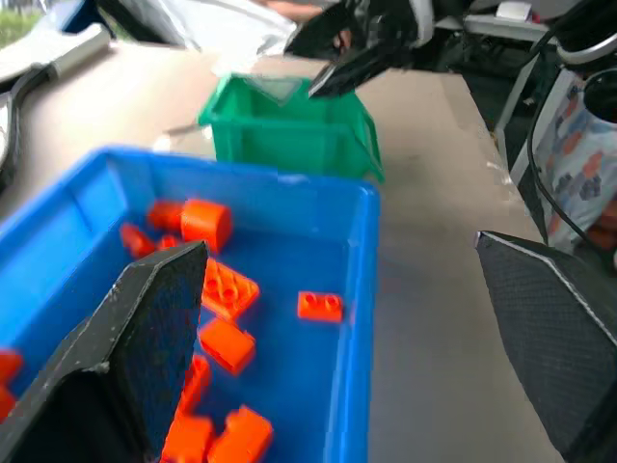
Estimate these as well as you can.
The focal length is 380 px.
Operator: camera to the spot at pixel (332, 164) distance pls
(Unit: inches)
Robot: The camera is 13.4 in from the spot at pixel (332, 164).
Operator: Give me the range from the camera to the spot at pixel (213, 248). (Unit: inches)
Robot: The depth is 11.6 in.
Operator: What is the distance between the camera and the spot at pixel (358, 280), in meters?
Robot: I'd say 0.217 m.
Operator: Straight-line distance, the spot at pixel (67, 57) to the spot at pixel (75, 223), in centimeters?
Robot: 42.1 cm or so.
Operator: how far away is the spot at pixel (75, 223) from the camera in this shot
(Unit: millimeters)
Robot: Roughly 270 mm from the viewpoint.
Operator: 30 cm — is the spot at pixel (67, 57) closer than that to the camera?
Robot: No
